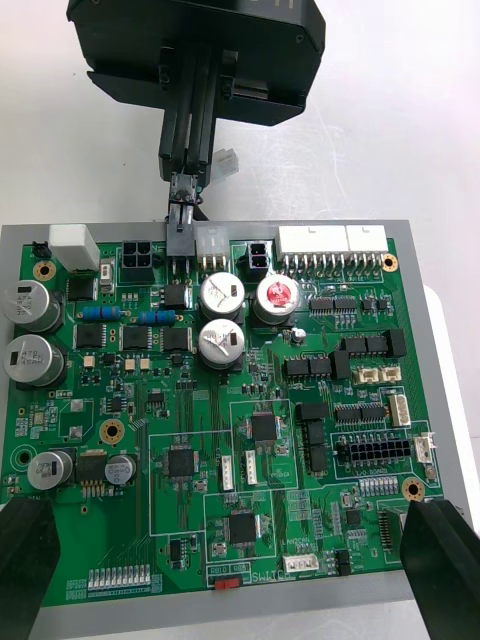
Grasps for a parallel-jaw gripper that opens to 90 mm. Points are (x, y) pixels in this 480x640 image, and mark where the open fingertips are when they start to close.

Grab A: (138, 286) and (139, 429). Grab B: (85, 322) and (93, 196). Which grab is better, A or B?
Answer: B

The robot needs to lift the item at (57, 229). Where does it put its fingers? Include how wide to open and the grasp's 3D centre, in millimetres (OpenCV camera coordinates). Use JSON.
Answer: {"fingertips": [[68, 300], [93, 217]], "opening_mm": 39, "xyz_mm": [-64, -27, 164]}

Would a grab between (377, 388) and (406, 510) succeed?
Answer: No

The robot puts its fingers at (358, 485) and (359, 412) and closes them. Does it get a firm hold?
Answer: Yes

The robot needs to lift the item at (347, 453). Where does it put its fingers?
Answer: [[366, 410], [374, 488]]

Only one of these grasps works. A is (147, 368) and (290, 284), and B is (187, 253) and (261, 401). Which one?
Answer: B

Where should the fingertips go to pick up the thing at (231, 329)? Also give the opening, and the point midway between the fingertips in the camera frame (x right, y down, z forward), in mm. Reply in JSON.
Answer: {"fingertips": [[195, 247], [247, 413]], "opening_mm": 74, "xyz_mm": [-6, 2, 163]}

